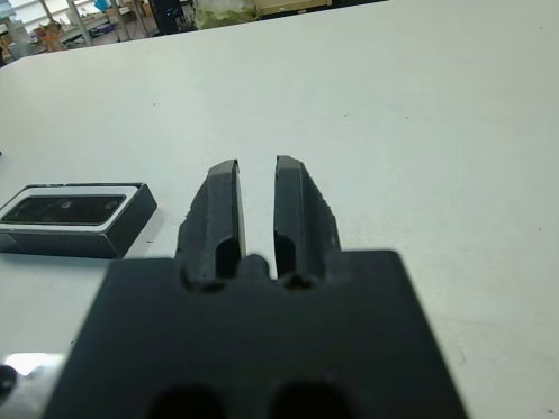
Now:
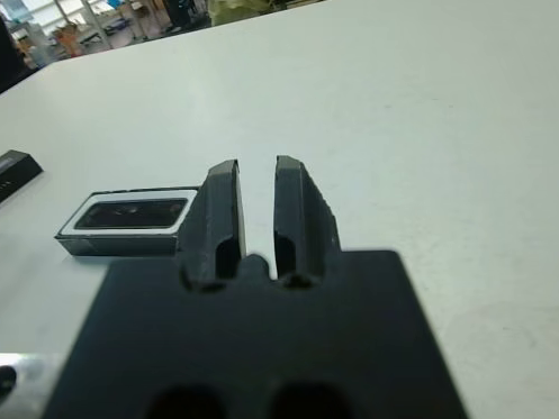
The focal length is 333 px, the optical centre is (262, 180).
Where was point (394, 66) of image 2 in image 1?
[360, 77]
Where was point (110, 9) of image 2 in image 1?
[97, 12]
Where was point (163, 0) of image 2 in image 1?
[151, 7]
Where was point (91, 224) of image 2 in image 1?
[19, 218]
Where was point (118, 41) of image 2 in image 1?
[102, 43]
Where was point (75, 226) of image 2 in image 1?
[1, 220]
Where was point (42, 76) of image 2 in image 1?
[15, 68]
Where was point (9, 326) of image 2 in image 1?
out of view
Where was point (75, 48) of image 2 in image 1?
[57, 48]
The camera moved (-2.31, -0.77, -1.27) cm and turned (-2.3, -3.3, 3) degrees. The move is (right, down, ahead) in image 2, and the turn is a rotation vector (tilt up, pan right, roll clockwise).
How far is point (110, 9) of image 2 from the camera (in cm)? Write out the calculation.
Match in image 1: (97, 12)
Lens distortion: small
Corrected for the turn = (97, 12) rotated by (2.3, 3.3, -3) degrees = (108, 8)
Parallax in x = 108 - 110 = -2 px, too small to triangulate
Depth by eye ≈ 388.0 cm
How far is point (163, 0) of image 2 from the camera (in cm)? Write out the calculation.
Match in image 1: (151, 7)
Lens distortion: small
Corrected for the turn = (151, 7) rotated by (2.3, 3.3, -3) degrees = (161, -1)
Parallax in x = 161 - 163 = -2 px, too small to triangulate
Depth by eye ≈ 363.3 cm
